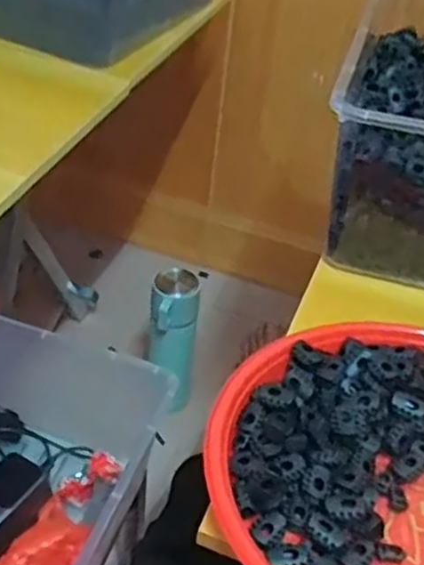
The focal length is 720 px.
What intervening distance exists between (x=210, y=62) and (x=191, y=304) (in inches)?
16.15

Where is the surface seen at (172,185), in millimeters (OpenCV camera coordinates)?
(-74, -174, 1315)

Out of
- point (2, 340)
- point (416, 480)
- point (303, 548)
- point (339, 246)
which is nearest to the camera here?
point (303, 548)

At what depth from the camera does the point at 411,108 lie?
1.973ft

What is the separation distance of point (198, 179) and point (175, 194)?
0.189ft

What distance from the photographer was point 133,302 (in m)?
1.289

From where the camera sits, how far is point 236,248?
1334 mm

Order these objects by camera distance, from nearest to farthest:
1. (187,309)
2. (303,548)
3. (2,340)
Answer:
(303,548), (2,340), (187,309)

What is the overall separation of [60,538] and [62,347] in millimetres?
236

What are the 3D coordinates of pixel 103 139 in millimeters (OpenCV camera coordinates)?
(-189, -247, 1251)

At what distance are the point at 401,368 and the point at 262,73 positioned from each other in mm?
760

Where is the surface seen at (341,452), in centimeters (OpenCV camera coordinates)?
(7.8, 10.3, 43.7)

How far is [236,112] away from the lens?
118.8 centimetres

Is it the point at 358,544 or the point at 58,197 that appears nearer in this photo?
the point at 358,544

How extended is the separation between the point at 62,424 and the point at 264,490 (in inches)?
18.66

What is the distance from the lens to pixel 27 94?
71.0 cm

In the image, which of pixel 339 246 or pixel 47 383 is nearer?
pixel 339 246

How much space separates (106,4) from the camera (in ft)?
2.368

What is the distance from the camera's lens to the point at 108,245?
139.9 cm

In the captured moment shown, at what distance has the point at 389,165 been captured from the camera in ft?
1.729

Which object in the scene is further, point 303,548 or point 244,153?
point 244,153

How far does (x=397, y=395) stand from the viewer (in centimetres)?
47.1

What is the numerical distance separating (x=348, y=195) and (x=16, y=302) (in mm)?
578
